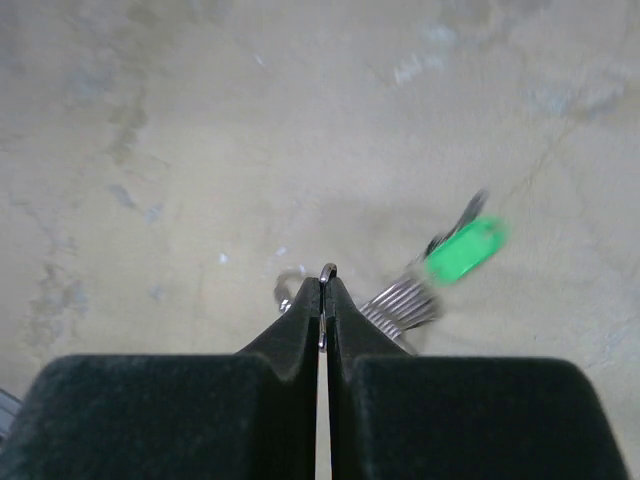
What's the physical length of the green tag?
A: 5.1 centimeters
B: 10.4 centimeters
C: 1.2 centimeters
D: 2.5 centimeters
A
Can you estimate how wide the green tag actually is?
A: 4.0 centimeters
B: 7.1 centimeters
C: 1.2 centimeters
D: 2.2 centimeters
D
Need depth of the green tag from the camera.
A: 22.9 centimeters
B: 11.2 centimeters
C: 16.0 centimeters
A
